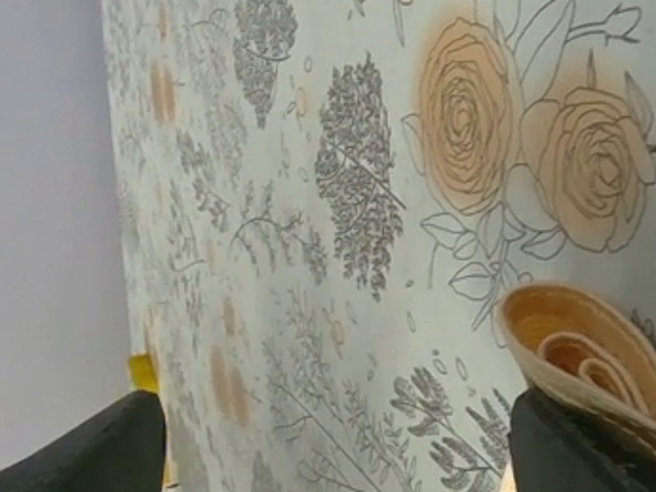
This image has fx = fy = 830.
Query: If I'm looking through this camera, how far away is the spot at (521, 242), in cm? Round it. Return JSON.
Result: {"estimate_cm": 15}
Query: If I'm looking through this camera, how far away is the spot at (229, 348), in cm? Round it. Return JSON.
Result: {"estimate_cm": 40}
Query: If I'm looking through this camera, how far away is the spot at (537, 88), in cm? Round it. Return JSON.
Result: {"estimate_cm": 14}
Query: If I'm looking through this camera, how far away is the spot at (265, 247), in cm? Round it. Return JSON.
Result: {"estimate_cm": 32}
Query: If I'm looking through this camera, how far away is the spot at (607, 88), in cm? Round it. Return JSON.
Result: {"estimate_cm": 13}
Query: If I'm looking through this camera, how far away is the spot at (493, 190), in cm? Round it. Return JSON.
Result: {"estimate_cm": 16}
